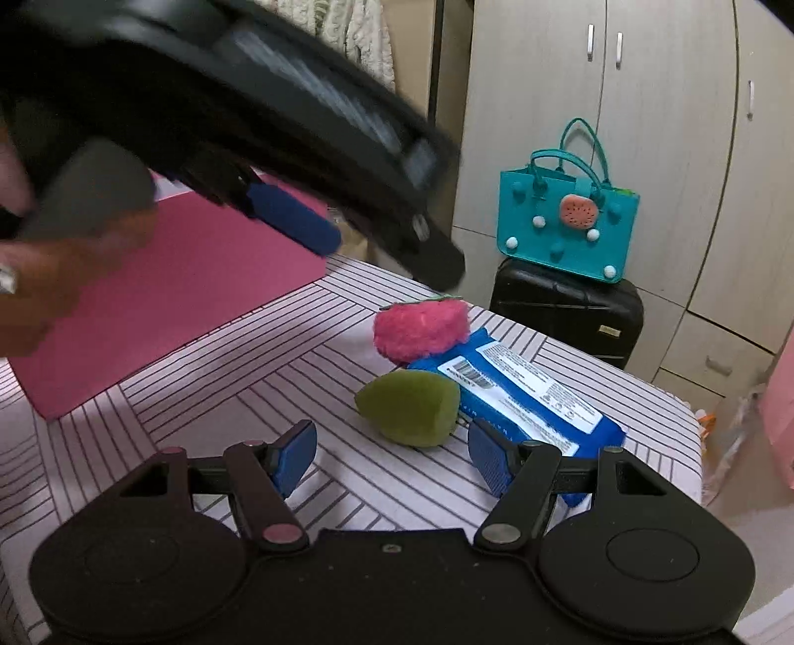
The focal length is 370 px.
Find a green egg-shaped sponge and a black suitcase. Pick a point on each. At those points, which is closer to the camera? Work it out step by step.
Green egg-shaped sponge: at (412, 406), depth ≈ 18.1 cm
Black suitcase: at (594, 316), depth ≈ 69.1 cm
Comparison: 18.1 < 69.1
Closer: green egg-shaped sponge
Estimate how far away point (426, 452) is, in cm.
19.2
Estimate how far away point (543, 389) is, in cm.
21.7
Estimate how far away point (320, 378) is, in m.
0.234
